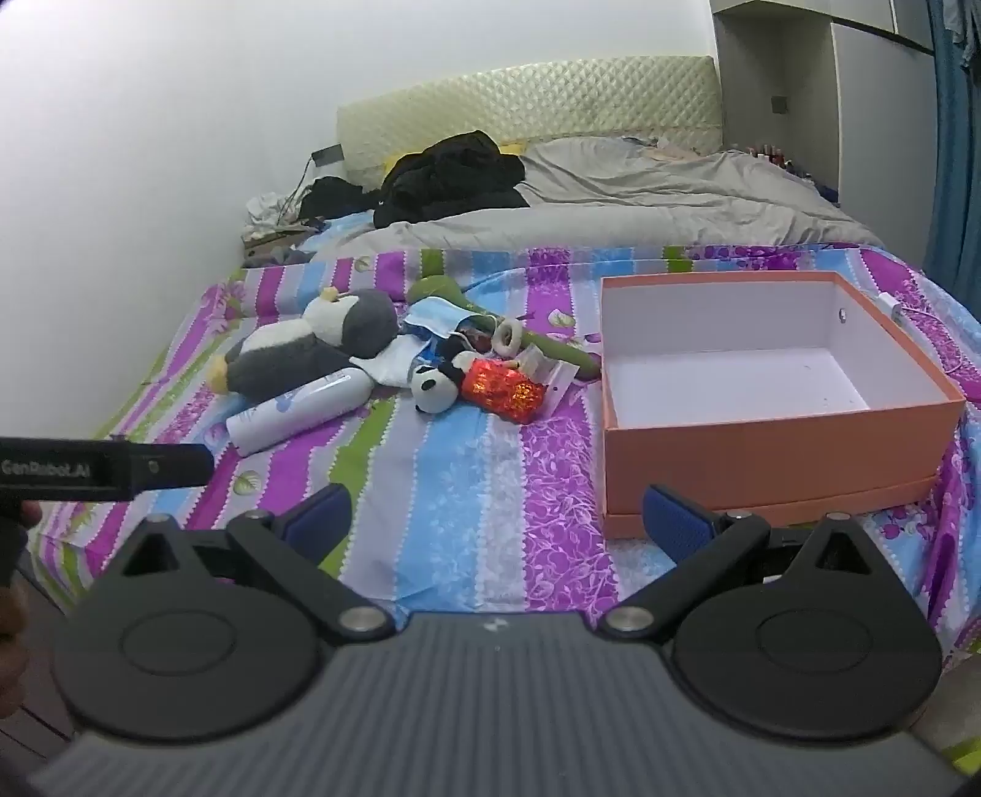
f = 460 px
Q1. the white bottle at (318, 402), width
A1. About 5.6 centimeters

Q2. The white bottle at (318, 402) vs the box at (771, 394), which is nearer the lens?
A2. The box

